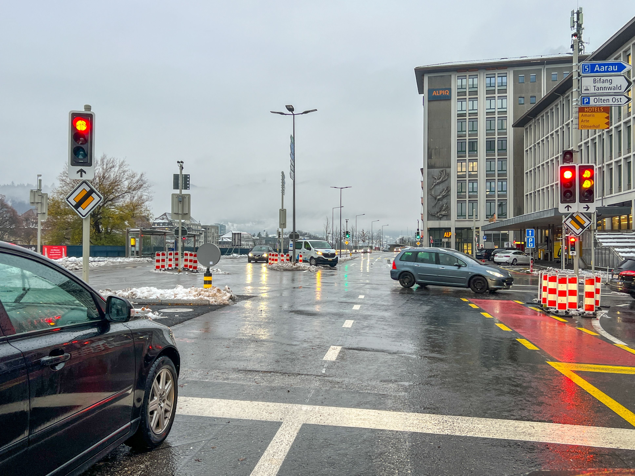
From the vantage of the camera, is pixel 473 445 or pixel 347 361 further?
pixel 347 361

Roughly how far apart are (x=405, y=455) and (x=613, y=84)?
13.7 m

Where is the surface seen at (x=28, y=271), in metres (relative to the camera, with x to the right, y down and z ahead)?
(-1.64, 0.19, 2.89)

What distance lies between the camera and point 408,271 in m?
18.5

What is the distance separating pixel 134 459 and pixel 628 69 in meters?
15.6

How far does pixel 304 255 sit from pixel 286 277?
11827 mm

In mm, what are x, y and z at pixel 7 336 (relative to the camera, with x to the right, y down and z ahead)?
(-1484, 472, 2441)

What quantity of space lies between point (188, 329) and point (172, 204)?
13.8 meters

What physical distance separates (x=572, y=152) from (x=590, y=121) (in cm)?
102

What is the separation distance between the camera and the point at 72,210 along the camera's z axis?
51406 millimetres

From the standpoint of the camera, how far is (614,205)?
45.1 meters

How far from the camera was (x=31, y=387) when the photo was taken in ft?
8.04

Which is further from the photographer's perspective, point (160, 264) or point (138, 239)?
point (138, 239)

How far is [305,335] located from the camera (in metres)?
8.70

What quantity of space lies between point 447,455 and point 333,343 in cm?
444

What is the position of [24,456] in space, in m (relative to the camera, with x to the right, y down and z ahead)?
(-1.37, 1.02, 2.38)

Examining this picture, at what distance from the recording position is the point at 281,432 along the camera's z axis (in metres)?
4.15

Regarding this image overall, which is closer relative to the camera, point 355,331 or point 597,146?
point 355,331

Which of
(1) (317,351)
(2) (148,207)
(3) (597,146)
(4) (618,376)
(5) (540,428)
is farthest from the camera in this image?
(2) (148,207)

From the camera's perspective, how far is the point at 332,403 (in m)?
4.94

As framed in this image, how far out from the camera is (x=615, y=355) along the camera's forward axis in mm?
7434

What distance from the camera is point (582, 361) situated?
7.02 meters

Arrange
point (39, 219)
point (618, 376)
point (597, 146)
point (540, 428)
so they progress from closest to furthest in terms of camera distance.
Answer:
point (540, 428), point (618, 376), point (39, 219), point (597, 146)
